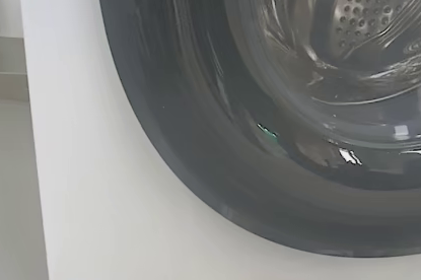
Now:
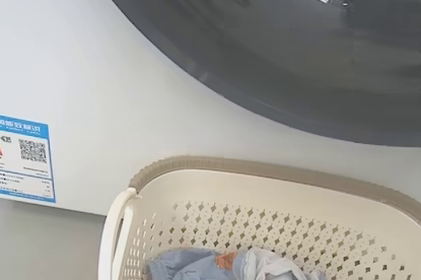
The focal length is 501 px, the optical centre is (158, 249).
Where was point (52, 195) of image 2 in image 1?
out of view
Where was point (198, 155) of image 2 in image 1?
out of view
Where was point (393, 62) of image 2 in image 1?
[405, 208]
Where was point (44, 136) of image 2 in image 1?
out of view
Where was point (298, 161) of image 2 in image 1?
out of view
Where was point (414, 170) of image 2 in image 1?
[418, 277]
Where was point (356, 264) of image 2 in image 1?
out of view
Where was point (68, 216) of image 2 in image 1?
out of view
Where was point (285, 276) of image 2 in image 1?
out of view
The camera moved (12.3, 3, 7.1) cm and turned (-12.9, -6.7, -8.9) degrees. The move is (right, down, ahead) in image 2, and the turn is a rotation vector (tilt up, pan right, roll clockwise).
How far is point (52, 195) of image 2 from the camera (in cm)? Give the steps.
In image 1: out of view, so can't triangulate
Depth by eye: about 52.2 cm
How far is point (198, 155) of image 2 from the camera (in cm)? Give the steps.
In image 1: out of view, so can't triangulate
Depth by eye: about 45.0 cm
